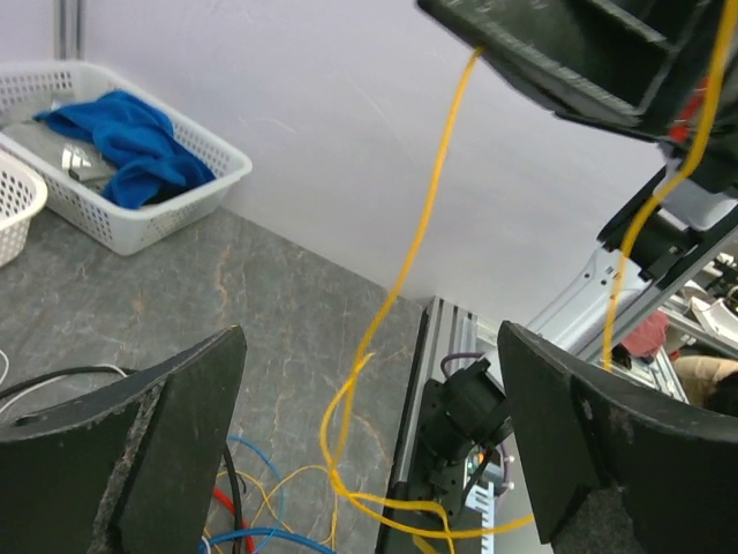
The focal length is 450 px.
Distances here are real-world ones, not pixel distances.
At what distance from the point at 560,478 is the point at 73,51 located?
913mm

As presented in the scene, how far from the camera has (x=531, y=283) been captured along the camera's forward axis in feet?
2.568

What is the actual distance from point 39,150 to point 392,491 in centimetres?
61.4

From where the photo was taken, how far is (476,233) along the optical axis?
0.754 m

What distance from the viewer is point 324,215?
79.3 centimetres

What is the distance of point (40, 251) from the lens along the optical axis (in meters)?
0.556

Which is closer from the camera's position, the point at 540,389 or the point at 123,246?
the point at 540,389

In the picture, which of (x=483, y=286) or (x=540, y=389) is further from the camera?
(x=483, y=286)

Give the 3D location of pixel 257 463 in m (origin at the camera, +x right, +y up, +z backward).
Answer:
(-0.126, -0.197, -0.479)

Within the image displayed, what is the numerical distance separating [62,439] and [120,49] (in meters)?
0.844

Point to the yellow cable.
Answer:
(398, 277)

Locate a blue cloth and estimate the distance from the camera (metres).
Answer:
(127,150), 0.601 metres

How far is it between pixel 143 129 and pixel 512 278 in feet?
2.041

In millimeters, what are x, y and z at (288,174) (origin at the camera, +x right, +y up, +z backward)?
(-147, 177, -768)

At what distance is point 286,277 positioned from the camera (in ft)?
2.338

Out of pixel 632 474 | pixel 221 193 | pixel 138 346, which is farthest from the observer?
pixel 221 193

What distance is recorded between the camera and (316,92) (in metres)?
0.687

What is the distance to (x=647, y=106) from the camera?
0.145m

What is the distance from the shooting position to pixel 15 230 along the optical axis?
0.486 m
